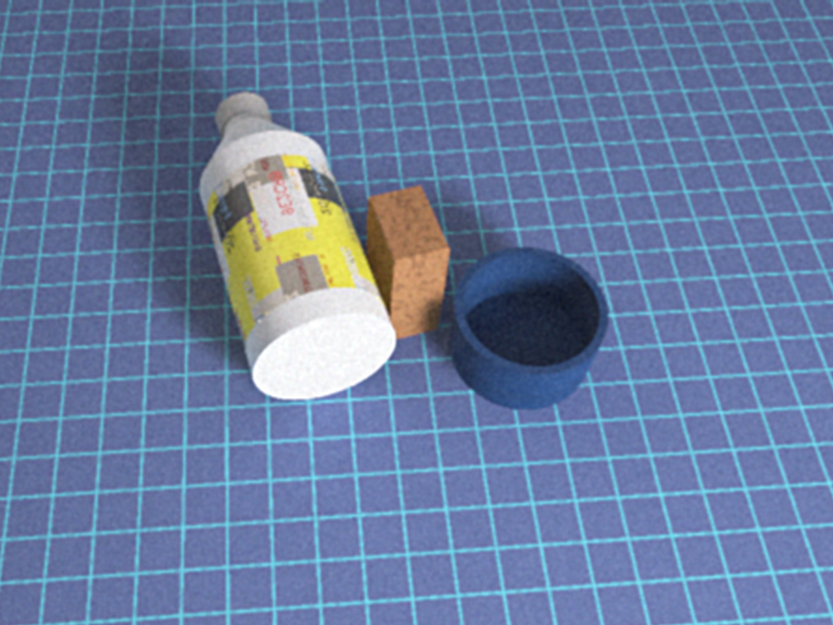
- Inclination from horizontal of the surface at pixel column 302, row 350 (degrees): 90 deg
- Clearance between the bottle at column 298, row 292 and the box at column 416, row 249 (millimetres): 5 mm
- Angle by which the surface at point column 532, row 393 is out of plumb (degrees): 2 deg
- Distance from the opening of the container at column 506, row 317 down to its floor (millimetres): 33 mm
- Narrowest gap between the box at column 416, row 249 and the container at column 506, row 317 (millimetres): 6 mm
